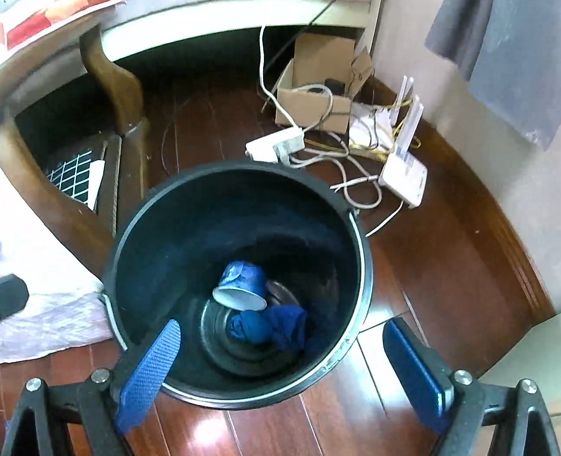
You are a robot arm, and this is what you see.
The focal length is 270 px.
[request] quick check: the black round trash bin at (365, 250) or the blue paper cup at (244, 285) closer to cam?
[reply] Pretty sure it's the black round trash bin.
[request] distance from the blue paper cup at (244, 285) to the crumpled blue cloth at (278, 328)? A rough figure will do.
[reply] approx 9 centimeters
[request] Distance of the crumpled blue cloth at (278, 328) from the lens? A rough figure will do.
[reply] The crumpled blue cloth at (278, 328) sits about 39 centimeters away.
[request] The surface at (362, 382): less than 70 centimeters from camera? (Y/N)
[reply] Y.
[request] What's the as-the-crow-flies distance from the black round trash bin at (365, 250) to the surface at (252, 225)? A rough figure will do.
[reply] That's roughly 18 centimeters.
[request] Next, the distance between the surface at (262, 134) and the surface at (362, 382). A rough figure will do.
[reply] About 63 centimeters, straight-line.
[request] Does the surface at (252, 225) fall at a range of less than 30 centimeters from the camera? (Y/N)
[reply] N.
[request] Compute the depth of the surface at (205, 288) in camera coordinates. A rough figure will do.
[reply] The surface at (205, 288) sits about 42 centimeters away.
